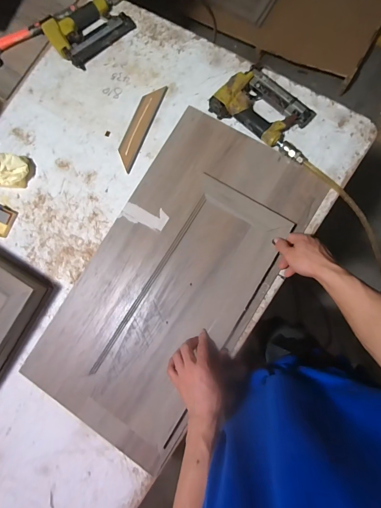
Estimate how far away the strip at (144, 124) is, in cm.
66.0
